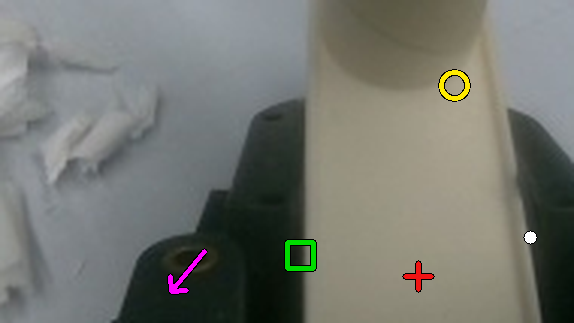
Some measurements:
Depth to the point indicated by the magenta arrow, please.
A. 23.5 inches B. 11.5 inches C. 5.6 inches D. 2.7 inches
D. 2.7 inches
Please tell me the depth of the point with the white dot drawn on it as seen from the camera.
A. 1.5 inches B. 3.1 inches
B. 3.1 inches
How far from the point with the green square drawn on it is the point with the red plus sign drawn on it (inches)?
0.6 inches
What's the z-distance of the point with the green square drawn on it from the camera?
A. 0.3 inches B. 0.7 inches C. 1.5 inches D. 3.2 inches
D. 3.2 inches
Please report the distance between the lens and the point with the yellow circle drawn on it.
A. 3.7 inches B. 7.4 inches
A. 3.7 inches
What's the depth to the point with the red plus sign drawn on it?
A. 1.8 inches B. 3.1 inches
B. 3.1 inches
